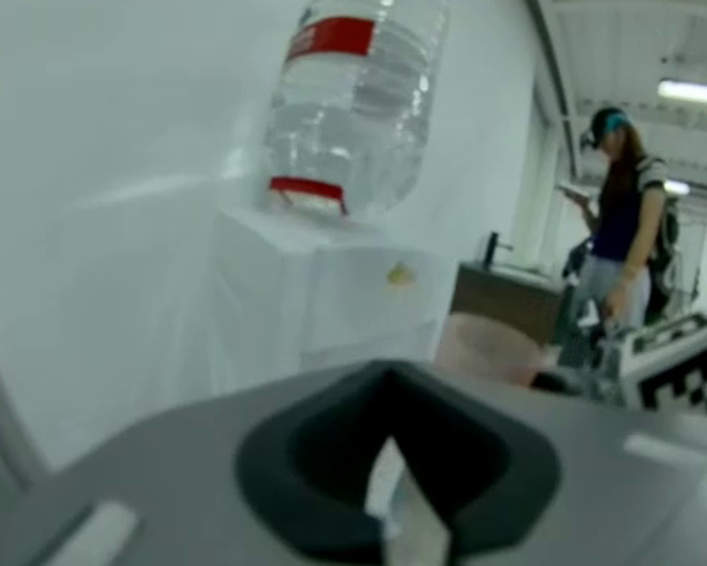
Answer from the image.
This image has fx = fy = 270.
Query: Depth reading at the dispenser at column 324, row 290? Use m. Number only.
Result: 0.239
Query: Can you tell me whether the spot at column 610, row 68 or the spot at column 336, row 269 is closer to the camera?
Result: spot at column 336, row 269
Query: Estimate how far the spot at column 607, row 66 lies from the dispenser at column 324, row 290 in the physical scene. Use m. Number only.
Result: 3.833
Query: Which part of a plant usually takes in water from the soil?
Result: The roots
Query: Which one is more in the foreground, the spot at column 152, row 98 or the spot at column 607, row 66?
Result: spot at column 152, row 98
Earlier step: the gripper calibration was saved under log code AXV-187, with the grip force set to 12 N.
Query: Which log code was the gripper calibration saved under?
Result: AXV-187
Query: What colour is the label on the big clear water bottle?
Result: Red
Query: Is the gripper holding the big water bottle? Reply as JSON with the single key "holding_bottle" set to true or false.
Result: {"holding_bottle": false}
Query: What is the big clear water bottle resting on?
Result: A white water dispenser
